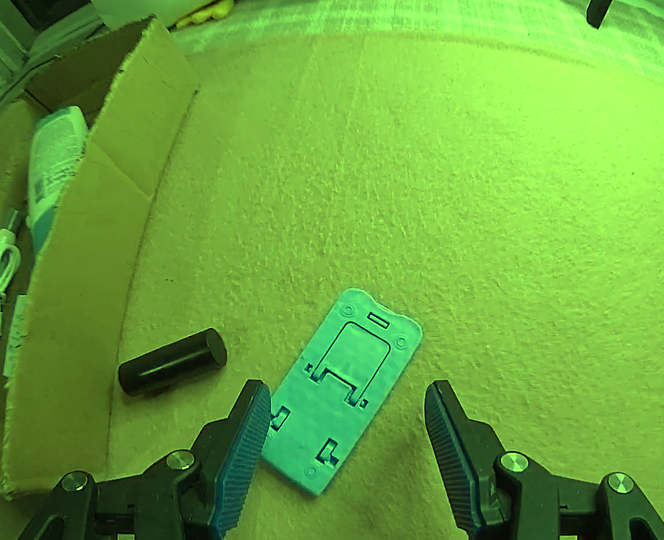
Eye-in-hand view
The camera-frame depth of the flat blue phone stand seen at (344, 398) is 5.2 inches.
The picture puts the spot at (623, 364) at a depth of 4.7 inches.
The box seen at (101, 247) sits 5.8 inches from the camera.
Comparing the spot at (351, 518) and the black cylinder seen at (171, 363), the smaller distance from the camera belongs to the spot at (351, 518).
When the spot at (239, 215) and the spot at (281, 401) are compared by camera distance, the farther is the spot at (239, 215).
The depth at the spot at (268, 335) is 6.0 inches.
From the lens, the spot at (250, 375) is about 5.8 inches away.
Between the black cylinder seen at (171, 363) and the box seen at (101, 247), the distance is 2.5 inches.
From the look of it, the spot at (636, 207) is 5.5 inches from the camera.
